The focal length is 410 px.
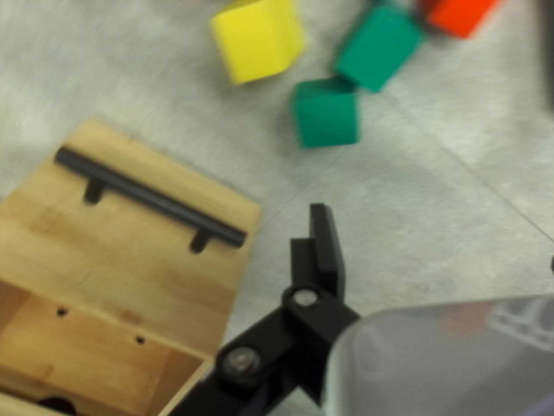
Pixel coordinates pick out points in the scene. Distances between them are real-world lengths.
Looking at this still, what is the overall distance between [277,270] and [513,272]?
22.1cm

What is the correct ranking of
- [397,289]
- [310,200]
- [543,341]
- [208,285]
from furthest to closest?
[397,289] → [310,200] → [208,285] → [543,341]

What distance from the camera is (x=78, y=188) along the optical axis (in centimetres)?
28.0

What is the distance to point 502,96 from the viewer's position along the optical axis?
26.2 cm

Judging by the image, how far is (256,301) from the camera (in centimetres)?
46.3

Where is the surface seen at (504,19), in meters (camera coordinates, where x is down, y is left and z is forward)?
(-0.109, -0.131, 0.234)

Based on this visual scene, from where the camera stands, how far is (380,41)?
22.4 centimetres

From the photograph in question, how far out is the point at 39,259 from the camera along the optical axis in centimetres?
24.2

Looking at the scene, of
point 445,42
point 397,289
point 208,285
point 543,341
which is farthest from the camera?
point 397,289

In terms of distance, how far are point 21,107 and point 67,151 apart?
126mm

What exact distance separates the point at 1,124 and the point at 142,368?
0.816ft

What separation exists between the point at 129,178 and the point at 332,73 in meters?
0.148

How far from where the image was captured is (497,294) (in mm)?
387

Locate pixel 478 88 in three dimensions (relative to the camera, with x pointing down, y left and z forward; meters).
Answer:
(-0.077, -0.130, 0.263)

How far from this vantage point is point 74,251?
0.254 meters

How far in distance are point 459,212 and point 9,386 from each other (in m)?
0.384

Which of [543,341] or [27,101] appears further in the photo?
[27,101]

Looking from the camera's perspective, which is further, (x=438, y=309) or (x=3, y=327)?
(x=3, y=327)

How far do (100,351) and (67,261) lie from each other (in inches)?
7.06

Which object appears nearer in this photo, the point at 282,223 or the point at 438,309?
the point at 438,309

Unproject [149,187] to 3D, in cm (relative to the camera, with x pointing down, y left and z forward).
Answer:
(-1.3, 8.2, 27.3)

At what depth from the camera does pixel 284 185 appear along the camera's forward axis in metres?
0.347

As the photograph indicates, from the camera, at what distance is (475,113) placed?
0.273 meters
